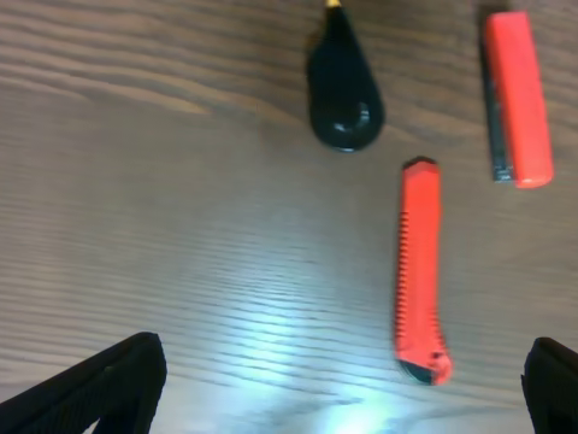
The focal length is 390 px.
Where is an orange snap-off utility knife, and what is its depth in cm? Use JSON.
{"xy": [420, 271], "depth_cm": 25.6}
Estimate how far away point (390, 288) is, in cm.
26.8
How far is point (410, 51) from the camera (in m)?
0.25
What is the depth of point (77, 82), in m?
0.24
